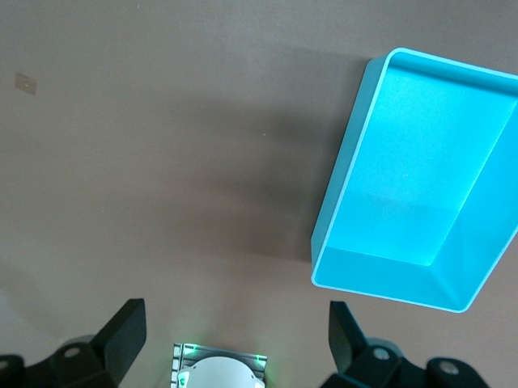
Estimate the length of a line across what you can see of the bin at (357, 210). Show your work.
True span ≈ 32.1 cm
Opposite edges: (398, 301), (456, 61)
Span in the image = √((456 − 398)² + (301 − 61)²) = 247 px
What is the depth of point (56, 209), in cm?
52.8
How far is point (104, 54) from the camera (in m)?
0.428
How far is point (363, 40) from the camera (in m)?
0.411
